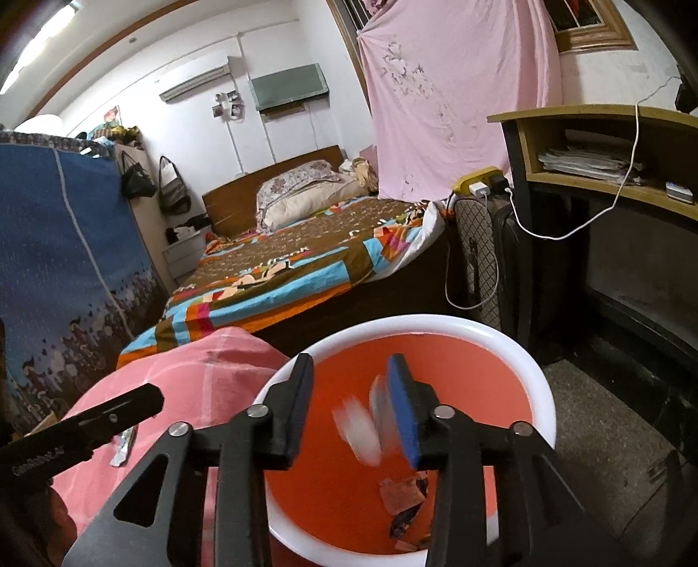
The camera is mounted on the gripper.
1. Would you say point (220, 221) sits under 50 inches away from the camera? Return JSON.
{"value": false}
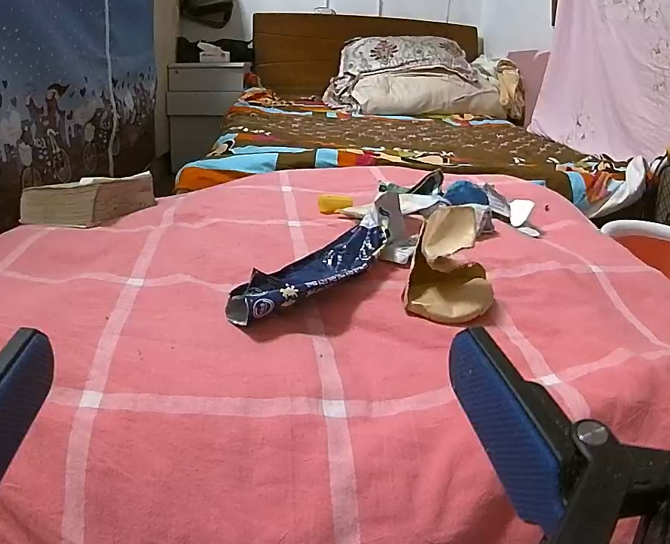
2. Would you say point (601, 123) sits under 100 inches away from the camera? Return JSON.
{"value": true}
